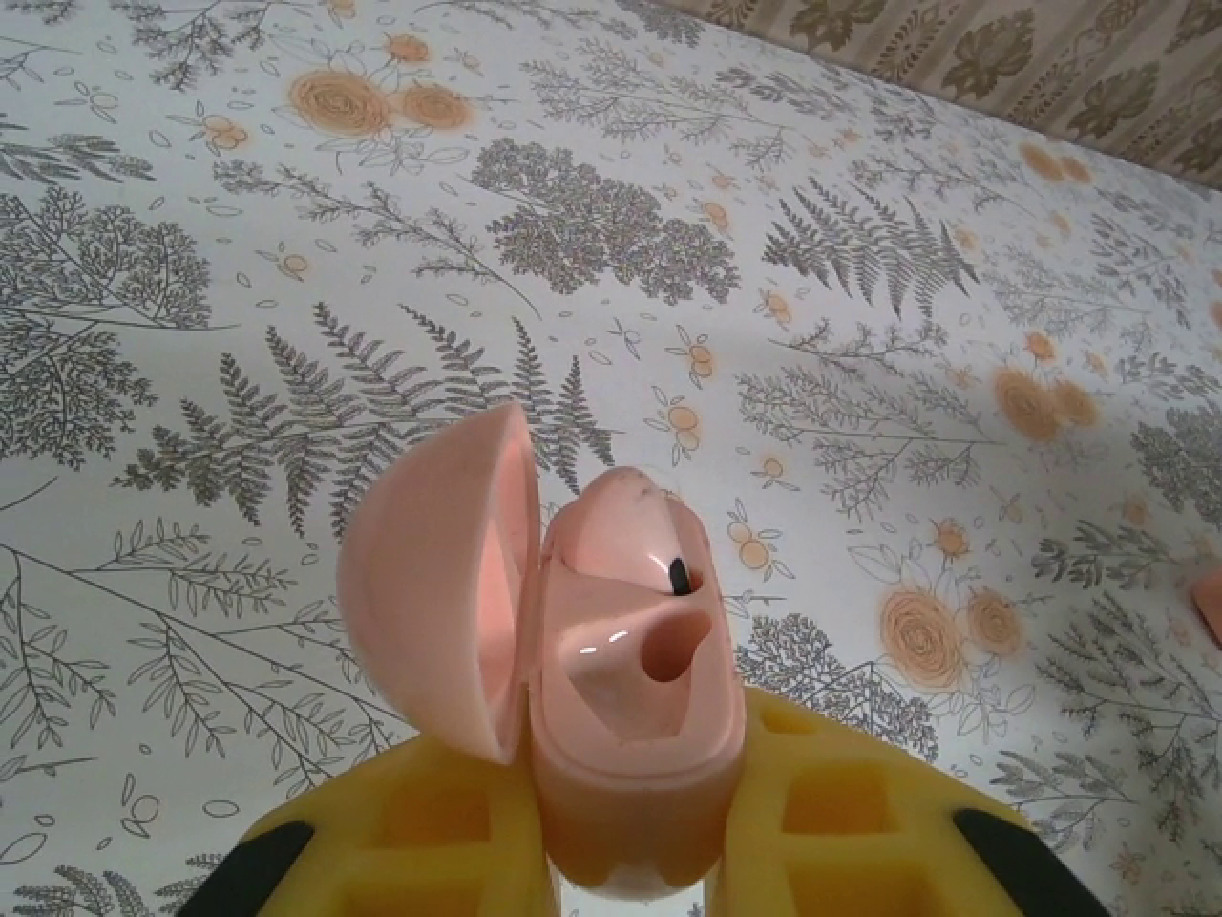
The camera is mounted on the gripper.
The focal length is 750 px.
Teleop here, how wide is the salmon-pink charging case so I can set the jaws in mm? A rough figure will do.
44 mm.

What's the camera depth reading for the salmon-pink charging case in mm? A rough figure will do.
77 mm.

